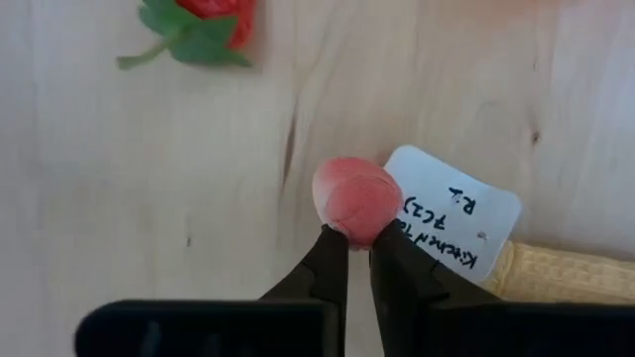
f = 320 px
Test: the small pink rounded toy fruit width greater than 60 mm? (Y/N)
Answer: N
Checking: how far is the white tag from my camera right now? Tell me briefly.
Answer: 95 mm or so.
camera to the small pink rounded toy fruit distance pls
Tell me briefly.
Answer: Approximately 91 mm.
